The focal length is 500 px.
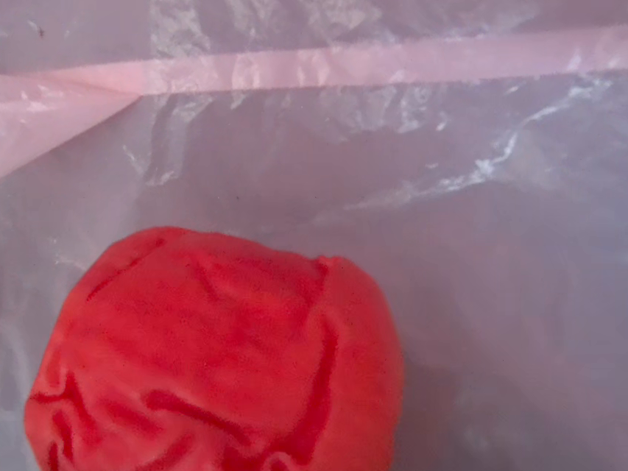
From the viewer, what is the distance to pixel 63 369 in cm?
7.9

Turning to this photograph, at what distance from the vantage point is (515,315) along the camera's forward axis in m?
0.139

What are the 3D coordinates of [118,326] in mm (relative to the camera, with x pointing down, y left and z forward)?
(15, 34, 82)

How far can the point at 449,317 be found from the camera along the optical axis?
13.9 cm

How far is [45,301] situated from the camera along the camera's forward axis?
142 millimetres

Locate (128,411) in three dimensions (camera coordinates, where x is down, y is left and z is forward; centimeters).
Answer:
(2.6, 3.0, 7.6)

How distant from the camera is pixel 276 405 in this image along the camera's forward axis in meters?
0.079

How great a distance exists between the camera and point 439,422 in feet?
0.427

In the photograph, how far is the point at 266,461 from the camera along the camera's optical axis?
7.6 cm

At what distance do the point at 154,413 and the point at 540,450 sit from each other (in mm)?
91

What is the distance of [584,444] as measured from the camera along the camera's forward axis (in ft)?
0.418

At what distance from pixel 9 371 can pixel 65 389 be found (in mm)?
81

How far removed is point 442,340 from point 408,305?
0.011 m

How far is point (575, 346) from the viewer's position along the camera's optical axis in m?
0.136

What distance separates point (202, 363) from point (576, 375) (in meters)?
0.094

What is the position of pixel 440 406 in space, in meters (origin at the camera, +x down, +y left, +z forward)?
(0.038, -0.028, 0.132)
